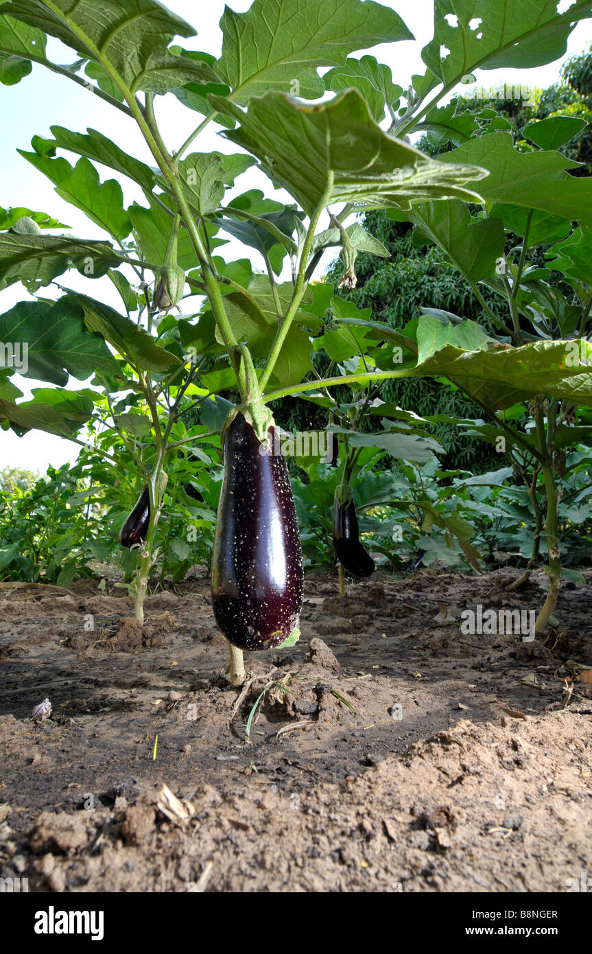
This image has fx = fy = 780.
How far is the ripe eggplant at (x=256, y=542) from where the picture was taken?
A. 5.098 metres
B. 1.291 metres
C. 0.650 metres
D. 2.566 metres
C.
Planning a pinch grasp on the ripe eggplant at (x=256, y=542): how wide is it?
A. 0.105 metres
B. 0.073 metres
B.
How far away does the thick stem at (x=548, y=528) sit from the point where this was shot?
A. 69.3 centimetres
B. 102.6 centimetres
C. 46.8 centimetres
B.
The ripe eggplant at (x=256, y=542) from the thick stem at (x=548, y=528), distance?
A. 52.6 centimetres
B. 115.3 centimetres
A.
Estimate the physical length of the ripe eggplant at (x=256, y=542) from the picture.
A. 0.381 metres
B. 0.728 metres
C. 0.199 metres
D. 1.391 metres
C.
